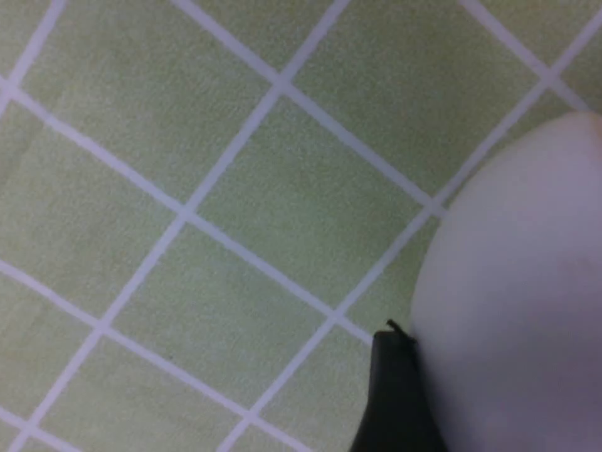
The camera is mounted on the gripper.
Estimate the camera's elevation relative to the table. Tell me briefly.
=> It's 0.133 m up.
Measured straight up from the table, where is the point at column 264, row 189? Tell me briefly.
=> It's 0.000 m up.
